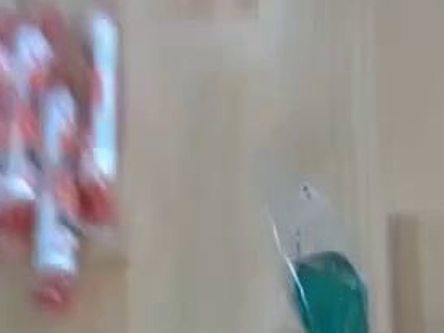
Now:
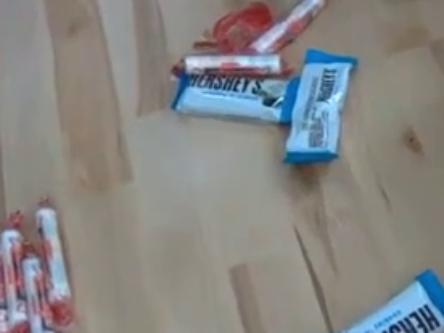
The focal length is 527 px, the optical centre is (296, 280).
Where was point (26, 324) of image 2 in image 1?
[31, 205]
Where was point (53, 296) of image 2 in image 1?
[88, 172]
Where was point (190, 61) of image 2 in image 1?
out of view
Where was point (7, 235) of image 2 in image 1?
[26, 41]
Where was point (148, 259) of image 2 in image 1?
[258, 158]
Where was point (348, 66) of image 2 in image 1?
out of view
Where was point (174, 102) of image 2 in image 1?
out of view
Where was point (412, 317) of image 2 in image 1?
out of view
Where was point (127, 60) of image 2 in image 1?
out of view
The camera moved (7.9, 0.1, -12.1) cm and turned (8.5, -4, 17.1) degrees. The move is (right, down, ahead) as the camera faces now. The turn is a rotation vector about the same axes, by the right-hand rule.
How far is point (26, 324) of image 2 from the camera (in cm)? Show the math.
In image 1: (31, 205)
Lens distortion: small
Corrected for the turn = (31, 205) rotated by (-8.5, 4, -17.1) degrees = (76, 357)
Disparity in x = 76 − 26 = 50 px
Pixels from centre = 76 − 296 = -220 px
Depth = (focal length × move right − pixels from centre × move ahead) / disparity = (527 × 7.9 − (-220) × (-12.1)) / 50 = (4163.3 − 2662) / 50 = 1501.3 / 50 = 30.0 cm
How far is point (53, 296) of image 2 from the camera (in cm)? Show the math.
In image 1: (88, 172)
Lens distortion: small
Corrected for the turn = (88, 172) rotated by (-8.5, 4, -17.1) degrees = (121, 310)
Disparity in x = 121 − 53 = 68 px
Pixels from centre = 121 − 296 = -175 px
Depth = (focal length × move right − pixels from centre × move ahead) / disparity = (527 × 7.9 − (-175) × (-12.1)) / 68 = (4163.3 − 2117.5) / 68 = 2045.8 / 68 = 30.1 cm
